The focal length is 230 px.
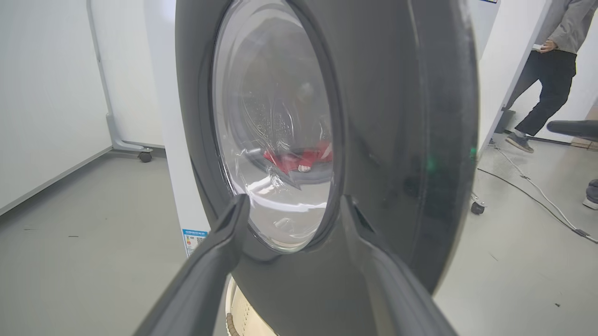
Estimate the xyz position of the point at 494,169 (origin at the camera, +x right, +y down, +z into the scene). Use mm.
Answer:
(1332, 22, 1522)

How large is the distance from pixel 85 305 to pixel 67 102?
743 millimetres

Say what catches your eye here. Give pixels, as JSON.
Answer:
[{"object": "cable", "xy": [544, 197]}, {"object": "person", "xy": [551, 70]}]

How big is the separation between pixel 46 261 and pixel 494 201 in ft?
5.781

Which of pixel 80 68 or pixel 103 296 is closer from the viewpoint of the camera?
pixel 103 296

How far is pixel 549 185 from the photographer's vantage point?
1376 millimetres

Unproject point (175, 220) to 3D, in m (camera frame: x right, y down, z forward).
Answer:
(-0.419, 0.187, 0.778)

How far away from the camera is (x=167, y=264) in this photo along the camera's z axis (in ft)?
2.042

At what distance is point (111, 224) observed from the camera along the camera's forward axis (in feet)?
2.403

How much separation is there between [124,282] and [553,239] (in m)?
1.527

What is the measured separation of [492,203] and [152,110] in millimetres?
1657

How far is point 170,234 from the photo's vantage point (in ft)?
2.372

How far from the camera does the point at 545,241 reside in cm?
87.5

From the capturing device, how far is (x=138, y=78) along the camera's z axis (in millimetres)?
916

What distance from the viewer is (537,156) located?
1.904m

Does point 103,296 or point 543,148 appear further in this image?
point 543,148

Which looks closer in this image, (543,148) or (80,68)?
(80,68)

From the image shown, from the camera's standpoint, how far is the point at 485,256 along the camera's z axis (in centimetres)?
77.1
